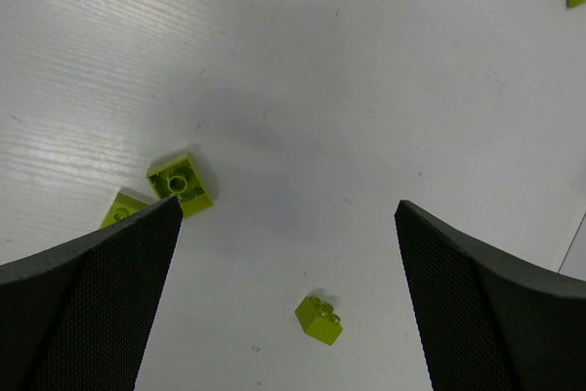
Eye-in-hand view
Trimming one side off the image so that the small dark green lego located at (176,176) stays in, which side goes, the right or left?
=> right
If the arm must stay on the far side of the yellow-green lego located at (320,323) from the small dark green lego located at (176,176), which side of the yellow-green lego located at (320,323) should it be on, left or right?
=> right
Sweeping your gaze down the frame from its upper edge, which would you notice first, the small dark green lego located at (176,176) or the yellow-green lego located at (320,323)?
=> the small dark green lego
